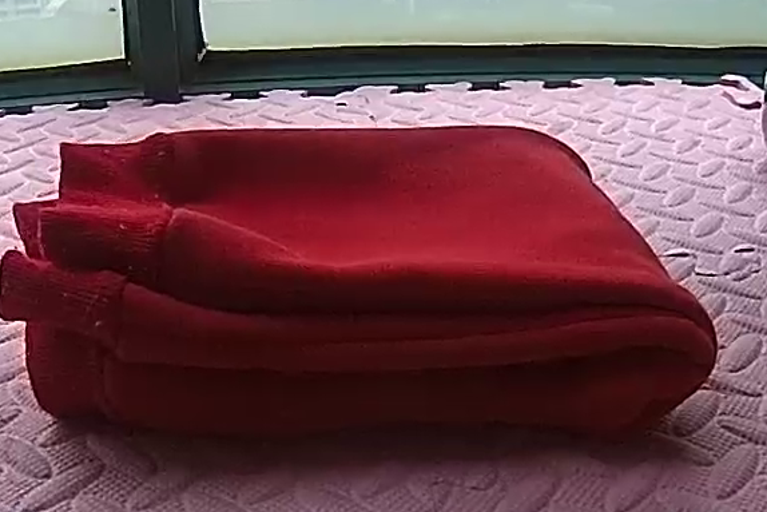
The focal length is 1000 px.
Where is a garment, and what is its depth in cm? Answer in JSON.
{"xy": [226, 281], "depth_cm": 33.0}
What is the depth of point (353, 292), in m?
0.33
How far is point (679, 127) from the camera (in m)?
0.62
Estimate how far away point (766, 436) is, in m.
0.34
